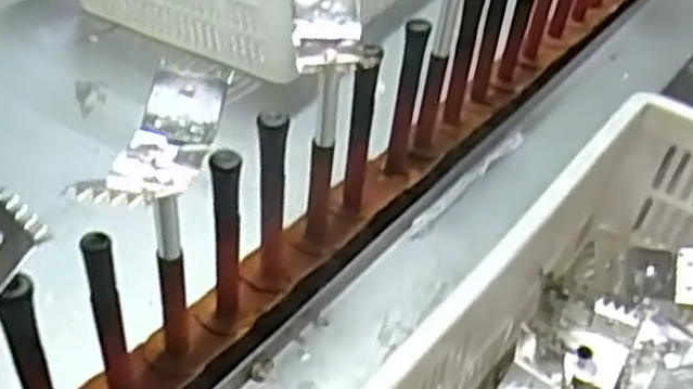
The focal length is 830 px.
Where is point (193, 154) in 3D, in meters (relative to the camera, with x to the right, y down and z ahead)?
(-0.086, -0.022, 0.465)

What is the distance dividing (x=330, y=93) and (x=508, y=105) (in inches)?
12.03

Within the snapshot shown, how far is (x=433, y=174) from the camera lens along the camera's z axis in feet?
2.42

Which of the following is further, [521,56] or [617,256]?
[521,56]

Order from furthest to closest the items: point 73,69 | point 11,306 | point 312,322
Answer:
point 73,69
point 312,322
point 11,306

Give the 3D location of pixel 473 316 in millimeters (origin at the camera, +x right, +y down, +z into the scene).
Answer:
(82, 80, 540)

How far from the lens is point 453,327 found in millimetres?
516

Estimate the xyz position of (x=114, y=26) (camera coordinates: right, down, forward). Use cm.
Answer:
(-25.3, -18.3, 90.7)

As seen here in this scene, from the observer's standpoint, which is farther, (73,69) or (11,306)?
(73,69)

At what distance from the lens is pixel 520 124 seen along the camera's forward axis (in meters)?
0.81

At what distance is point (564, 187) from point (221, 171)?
0.26m

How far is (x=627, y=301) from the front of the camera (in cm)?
70.7

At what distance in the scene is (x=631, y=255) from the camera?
0.72 metres

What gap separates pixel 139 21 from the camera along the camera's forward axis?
899 mm

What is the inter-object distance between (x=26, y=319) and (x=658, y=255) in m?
0.53

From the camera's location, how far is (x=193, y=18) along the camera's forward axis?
83.2 centimetres

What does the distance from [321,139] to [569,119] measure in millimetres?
322

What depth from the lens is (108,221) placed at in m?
0.69

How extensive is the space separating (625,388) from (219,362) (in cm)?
31.3

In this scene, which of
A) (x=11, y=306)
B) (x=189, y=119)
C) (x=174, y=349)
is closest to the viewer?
(x=11, y=306)

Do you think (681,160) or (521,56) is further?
(521,56)

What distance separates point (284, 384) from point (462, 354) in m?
0.12

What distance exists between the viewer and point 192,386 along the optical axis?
550 mm
